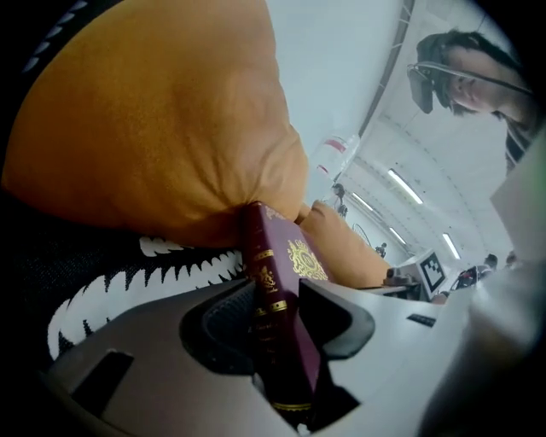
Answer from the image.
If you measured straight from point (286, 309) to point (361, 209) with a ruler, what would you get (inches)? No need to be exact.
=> Best guess: 243 in.
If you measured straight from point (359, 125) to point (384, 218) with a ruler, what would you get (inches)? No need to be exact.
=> Best guess: 174 in.
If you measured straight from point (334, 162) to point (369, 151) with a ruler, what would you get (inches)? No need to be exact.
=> Best guess: 110 in.
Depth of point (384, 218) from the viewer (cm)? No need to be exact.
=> Looks like 444 cm.
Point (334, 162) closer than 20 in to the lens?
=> No.
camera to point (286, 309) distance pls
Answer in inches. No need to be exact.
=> It's 4 in away.
